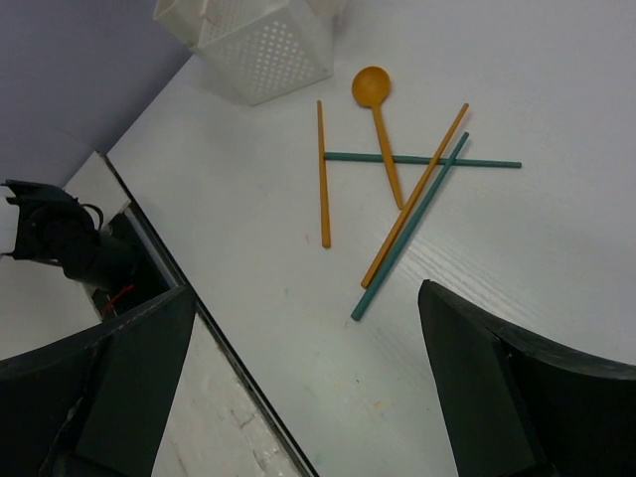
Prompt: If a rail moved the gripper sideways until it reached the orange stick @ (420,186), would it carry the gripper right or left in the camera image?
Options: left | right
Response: right

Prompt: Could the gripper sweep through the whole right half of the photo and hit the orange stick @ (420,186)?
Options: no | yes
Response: yes

